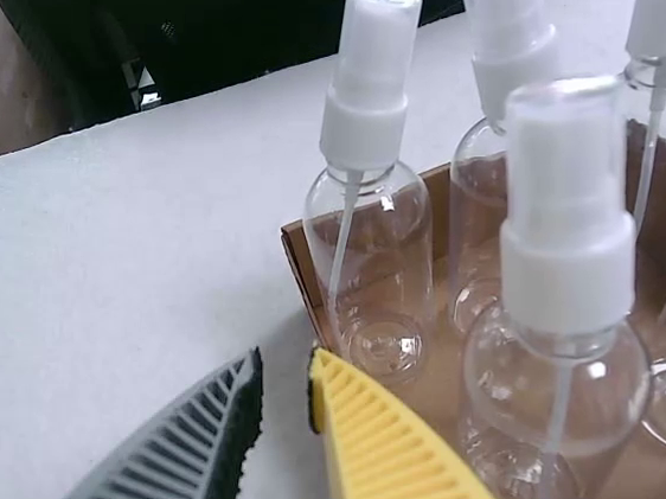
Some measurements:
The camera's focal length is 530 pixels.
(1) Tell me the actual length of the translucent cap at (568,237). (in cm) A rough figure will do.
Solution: 4
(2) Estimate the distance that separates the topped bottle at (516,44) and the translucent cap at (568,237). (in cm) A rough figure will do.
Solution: 7
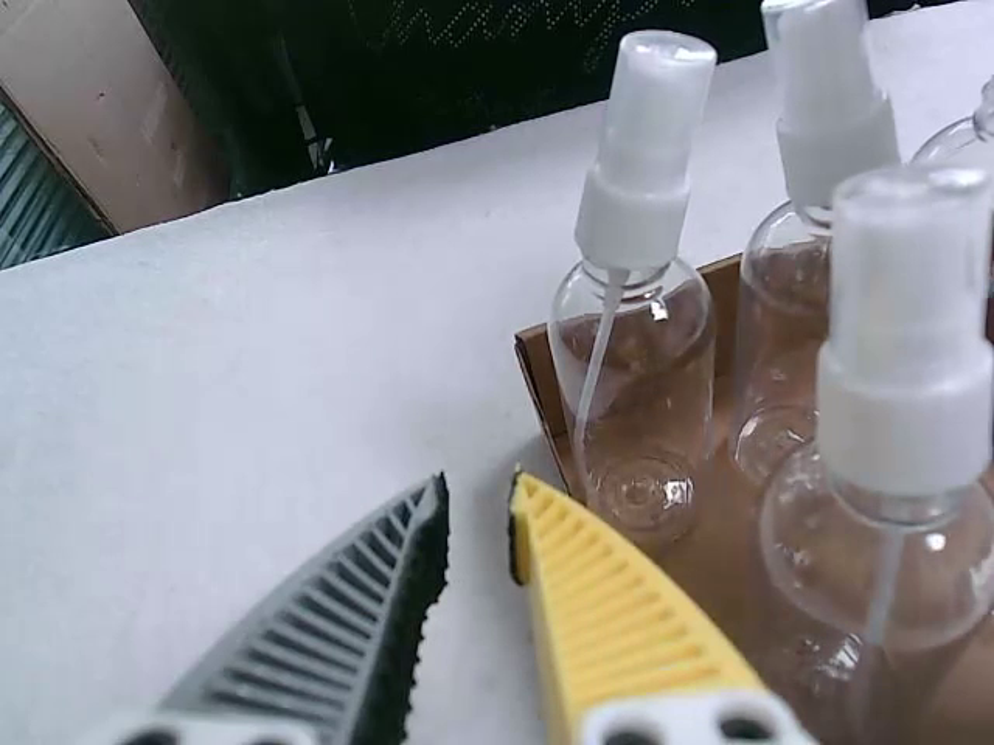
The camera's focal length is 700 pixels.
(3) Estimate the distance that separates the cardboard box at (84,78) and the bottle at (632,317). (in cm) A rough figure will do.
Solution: 99
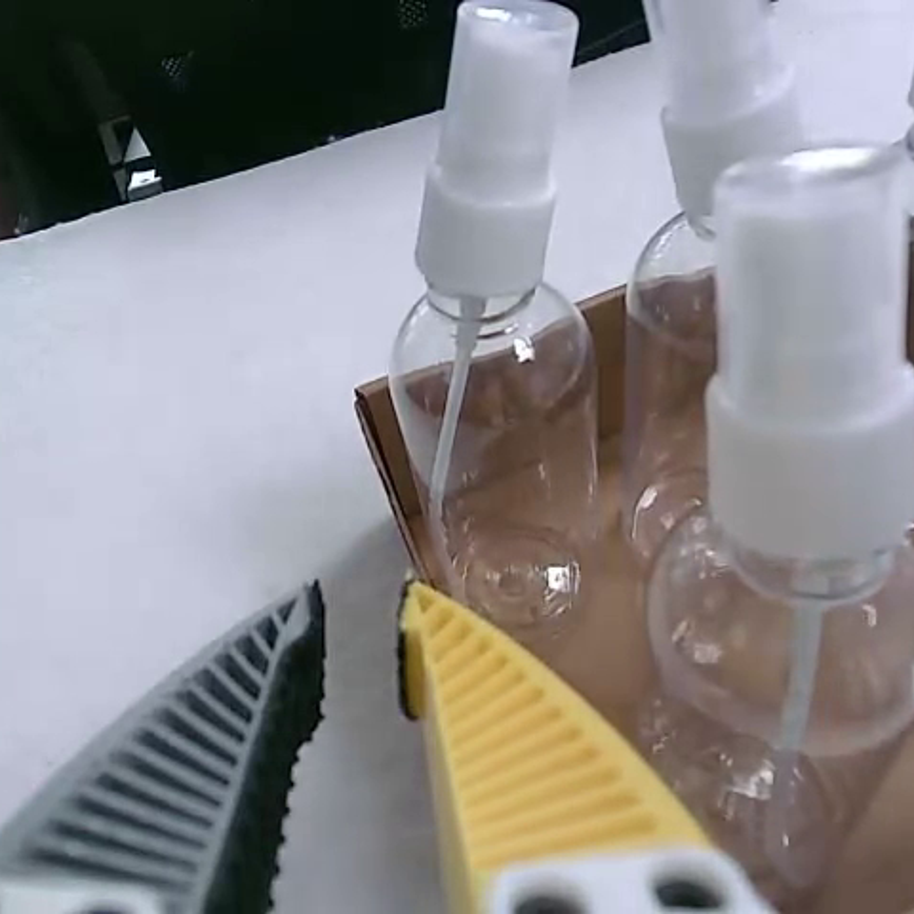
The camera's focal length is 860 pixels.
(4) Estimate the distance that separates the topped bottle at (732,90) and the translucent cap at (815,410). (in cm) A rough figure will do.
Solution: 7
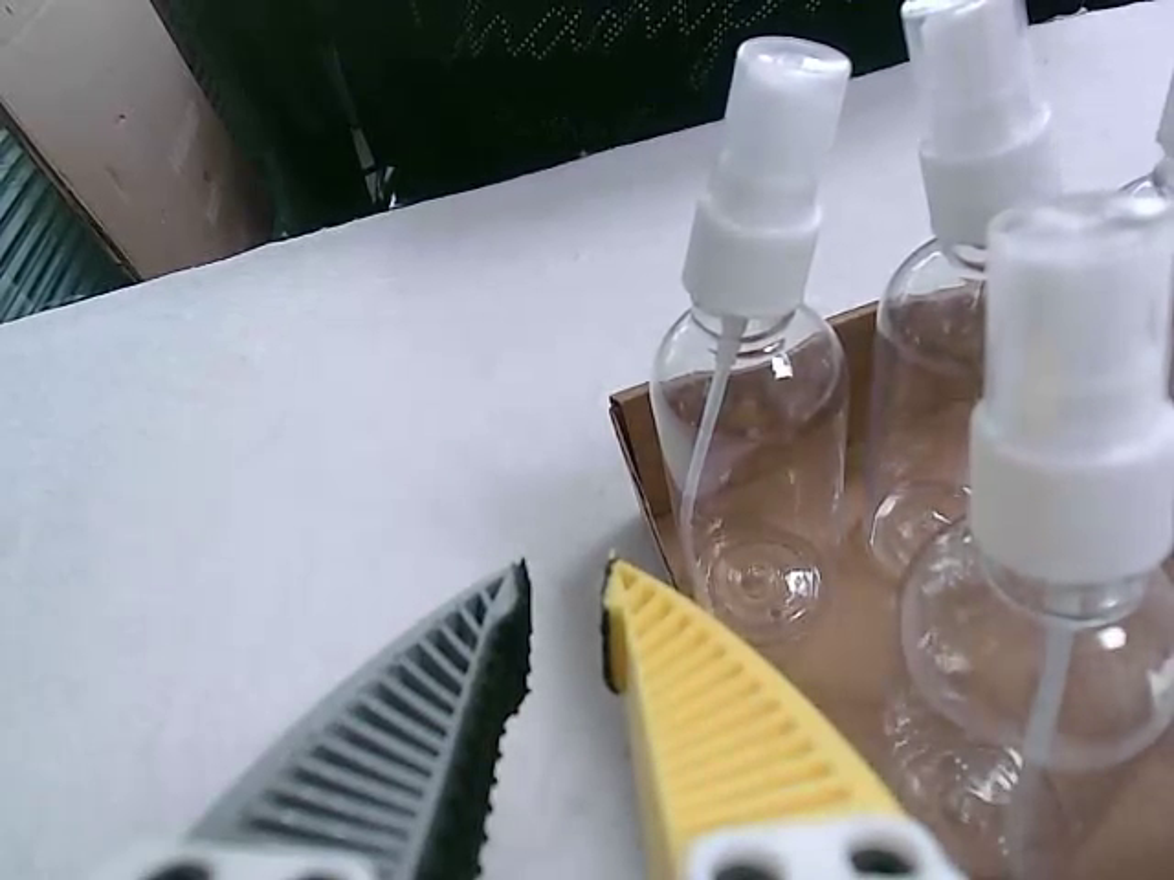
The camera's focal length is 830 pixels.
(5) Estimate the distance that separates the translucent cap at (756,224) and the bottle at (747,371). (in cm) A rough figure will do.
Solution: 3
